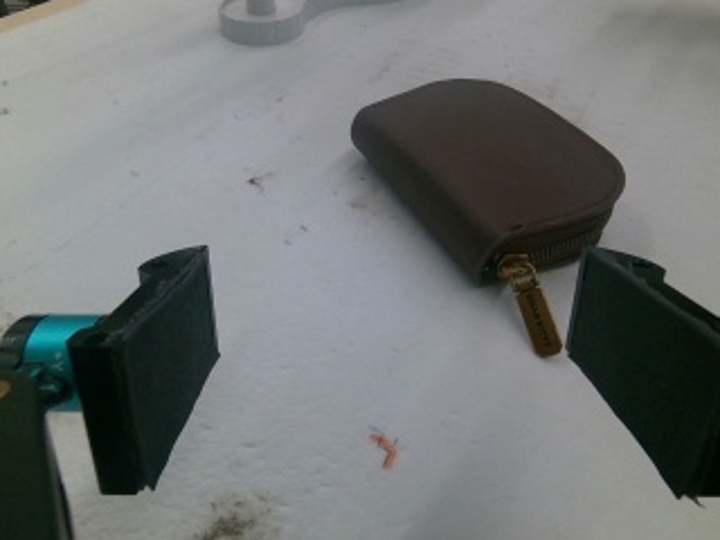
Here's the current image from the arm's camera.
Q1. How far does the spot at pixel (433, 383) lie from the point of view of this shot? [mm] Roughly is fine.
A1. About 164 mm

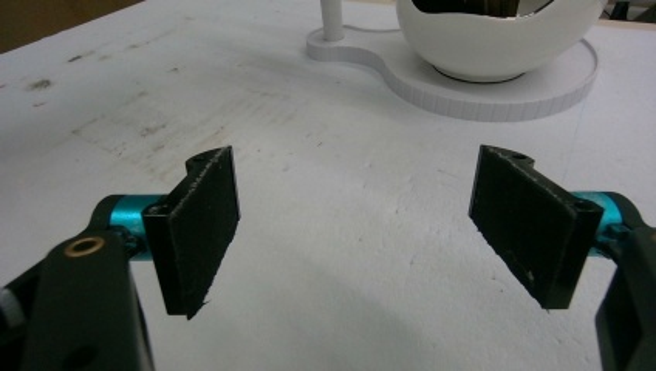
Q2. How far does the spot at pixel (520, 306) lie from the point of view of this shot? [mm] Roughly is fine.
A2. About 146 mm

